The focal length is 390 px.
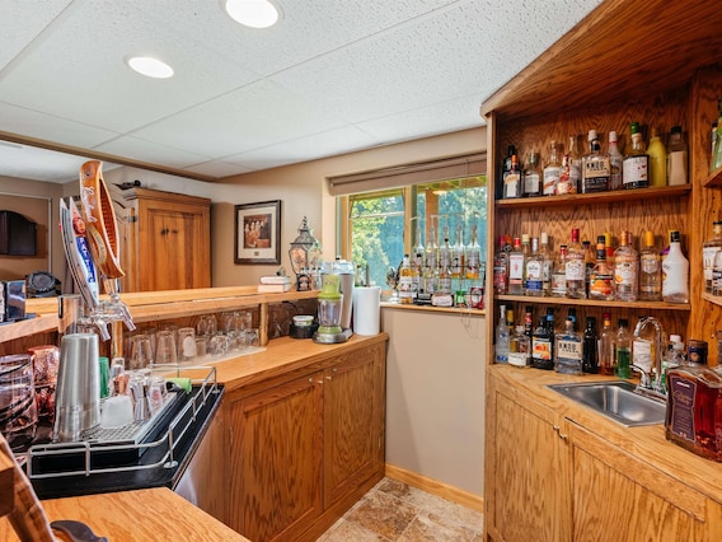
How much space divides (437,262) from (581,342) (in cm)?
96

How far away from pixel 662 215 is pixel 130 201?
3582mm

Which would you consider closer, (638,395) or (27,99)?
(638,395)

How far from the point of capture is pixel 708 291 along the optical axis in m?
1.45

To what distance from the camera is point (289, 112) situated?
2.12m

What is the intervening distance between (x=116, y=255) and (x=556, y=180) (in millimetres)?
1849

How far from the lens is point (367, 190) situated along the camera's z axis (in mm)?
2791

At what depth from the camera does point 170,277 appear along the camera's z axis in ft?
11.1

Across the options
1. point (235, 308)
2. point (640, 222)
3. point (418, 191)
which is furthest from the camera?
point (418, 191)

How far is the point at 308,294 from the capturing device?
2.47 meters

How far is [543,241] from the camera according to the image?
6.35ft

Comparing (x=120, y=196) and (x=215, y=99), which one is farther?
(x=120, y=196)

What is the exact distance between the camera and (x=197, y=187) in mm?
3689

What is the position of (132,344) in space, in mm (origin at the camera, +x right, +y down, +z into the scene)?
(-986, 316, 1689)

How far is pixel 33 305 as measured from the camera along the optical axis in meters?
1.41

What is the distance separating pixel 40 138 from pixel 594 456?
11.7ft

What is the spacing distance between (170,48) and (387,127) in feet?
4.02

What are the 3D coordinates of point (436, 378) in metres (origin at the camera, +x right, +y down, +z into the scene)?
(0.48, 0.68, 2.43)

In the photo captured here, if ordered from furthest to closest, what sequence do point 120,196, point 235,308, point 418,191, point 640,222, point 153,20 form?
point 120,196 → point 418,191 → point 235,308 → point 640,222 → point 153,20

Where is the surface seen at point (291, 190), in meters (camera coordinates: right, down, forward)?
(-0.56, -0.66, 3.16)

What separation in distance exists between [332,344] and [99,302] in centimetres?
130

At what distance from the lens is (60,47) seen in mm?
1505

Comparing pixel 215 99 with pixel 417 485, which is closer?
pixel 215 99
